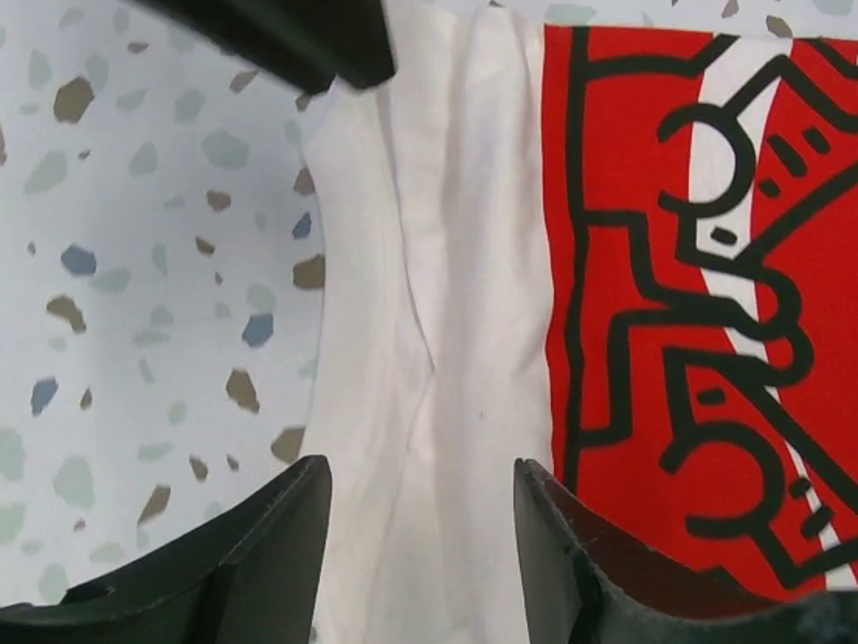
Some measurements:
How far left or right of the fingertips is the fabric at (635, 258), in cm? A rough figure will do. 8 centimetres to the right
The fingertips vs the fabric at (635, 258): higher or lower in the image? lower
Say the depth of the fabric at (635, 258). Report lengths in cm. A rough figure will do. roughly 22 centimetres
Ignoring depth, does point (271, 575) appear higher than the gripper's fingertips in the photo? no
